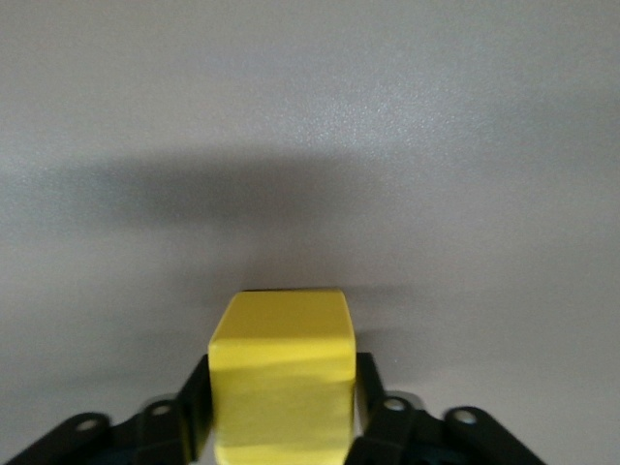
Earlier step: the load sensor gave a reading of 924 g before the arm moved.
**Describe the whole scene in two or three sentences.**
A yellow block with rounded edges sits between two black gripper fingers at the bottom of the view. Behind it is a plain grey surface with soft shadows and a faint shiny patch. Nothing else is in sight.

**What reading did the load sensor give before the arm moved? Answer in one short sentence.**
The load sensor read 924 g.

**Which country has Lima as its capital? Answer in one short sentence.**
Lima is the capital of Peru.

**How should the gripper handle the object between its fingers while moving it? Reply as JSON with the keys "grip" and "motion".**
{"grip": "keep steady, even pressure on both sides", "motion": "move slowly and avoid knocking it against the grey surface"}

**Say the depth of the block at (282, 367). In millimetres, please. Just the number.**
126

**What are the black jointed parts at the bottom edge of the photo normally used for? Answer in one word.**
Gripping

